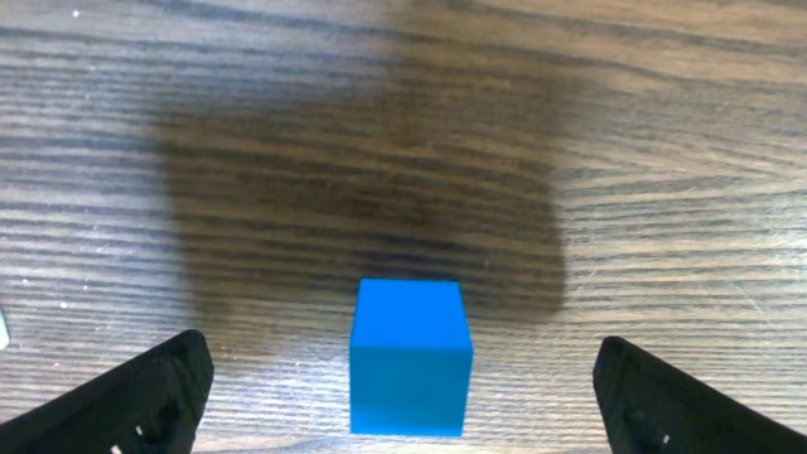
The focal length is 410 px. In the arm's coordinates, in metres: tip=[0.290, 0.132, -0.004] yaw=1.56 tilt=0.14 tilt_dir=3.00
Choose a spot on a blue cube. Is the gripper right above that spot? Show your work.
Blue cube: at (410, 360)
Going straight down, the gripper lands at: (402, 357)
Offset right in the picture: about 0.001 m
Offset up in the picture: about 0.010 m
Picture right, in the arm's axes = (cos(yaw), sin(yaw)) = (cos(1.56), sin(1.56)) = (0.011, 1.000)
Picture up, in the arm's axes = (-sin(yaw), cos(yaw)) = (-1.000, 0.011)
Move = offset right * picture right + offset up * picture up = 0.001 * (0.011, 1.000) + 0.010 * (-1.000, 0.011) = (-0.010, 0.001) m
New position = tip + move = (0.290, 0.132) + (-0.010, 0.001) = (0.280, 0.133) m
Length of the move = sqrt((-0.010)^2 + 0.001^2) = 0.010 m
Lined up (within 0.02 m)? 0.010 < 0.02, so yes
